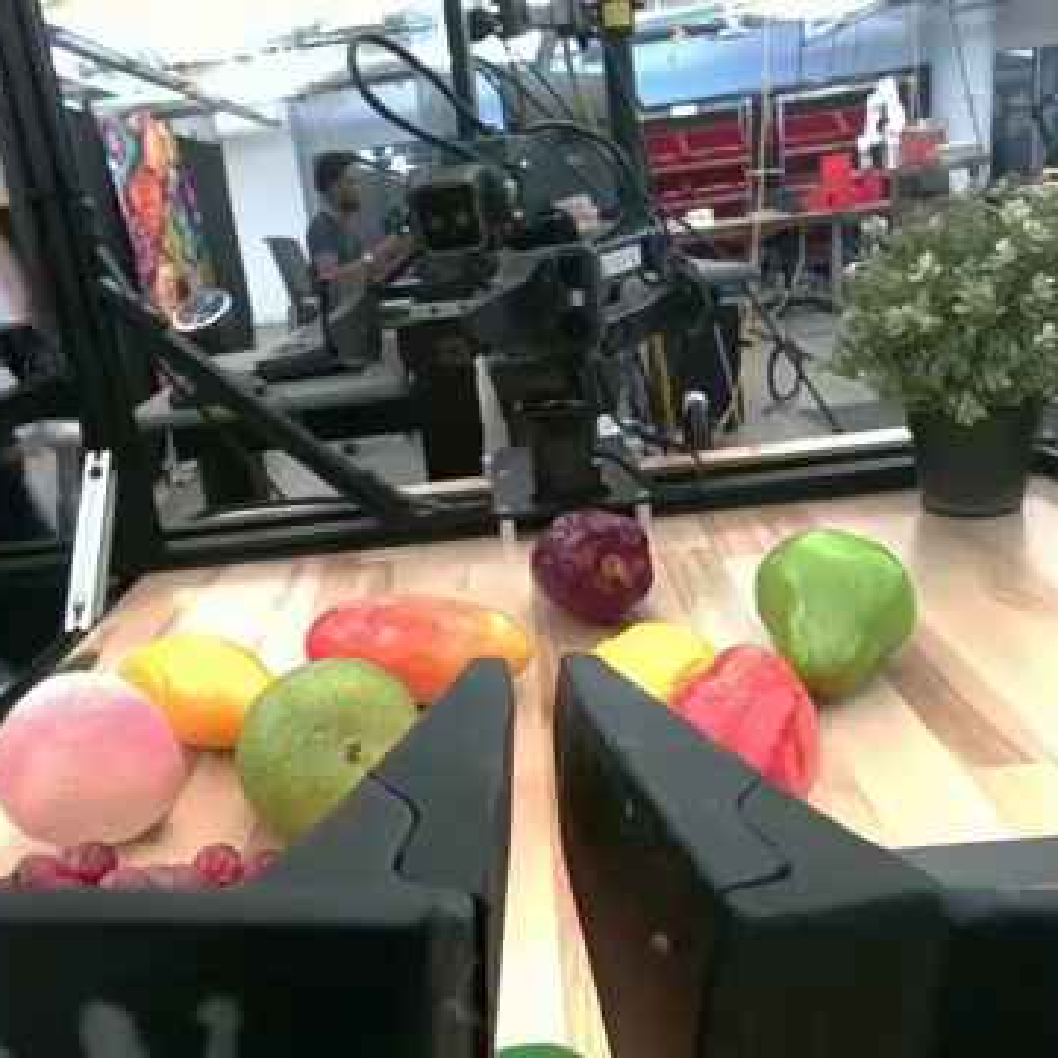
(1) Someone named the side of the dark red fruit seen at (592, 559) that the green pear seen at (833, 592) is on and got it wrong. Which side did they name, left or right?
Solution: Left
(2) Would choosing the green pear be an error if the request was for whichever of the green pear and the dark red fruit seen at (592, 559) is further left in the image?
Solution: Yes
